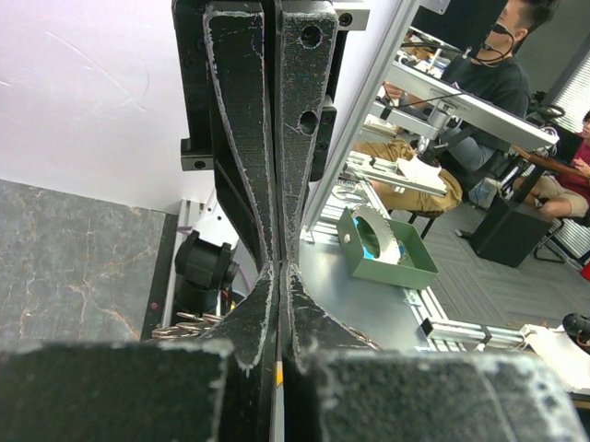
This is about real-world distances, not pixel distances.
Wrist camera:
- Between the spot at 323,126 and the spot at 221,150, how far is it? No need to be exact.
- Roughly 51 mm.
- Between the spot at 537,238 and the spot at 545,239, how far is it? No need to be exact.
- Roughly 907 mm.
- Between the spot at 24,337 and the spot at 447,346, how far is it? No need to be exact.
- Roughly 721 mm.
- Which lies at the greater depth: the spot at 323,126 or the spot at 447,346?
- The spot at 447,346.
